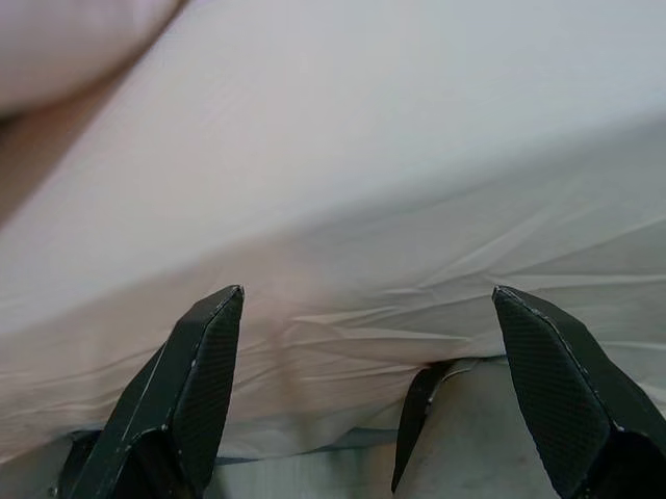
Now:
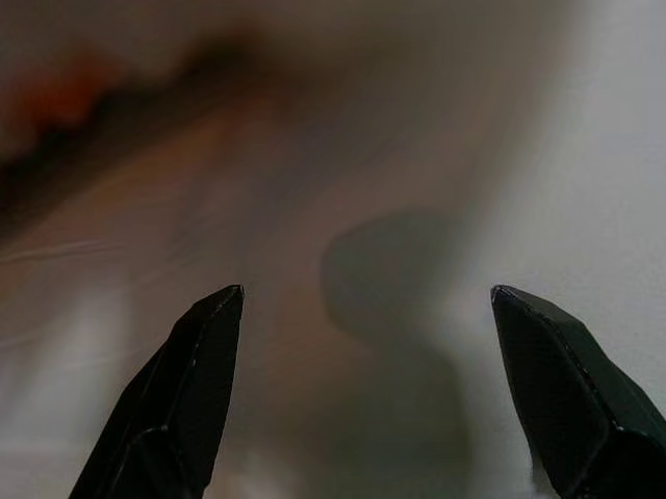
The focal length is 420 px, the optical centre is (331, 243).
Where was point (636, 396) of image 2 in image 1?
on the gripper
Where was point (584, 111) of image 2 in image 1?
out of view
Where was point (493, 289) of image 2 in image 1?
on the gripper
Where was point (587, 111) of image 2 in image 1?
out of view
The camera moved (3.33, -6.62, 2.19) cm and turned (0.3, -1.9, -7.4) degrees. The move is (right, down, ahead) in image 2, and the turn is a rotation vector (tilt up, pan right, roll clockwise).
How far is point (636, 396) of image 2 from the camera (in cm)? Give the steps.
In image 1: it moves with the camera, so can't triangulate
Depth ≈ 6.7 cm
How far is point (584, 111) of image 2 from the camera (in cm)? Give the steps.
In image 1: out of view, so can't triangulate
Depth ≈ 13.4 cm
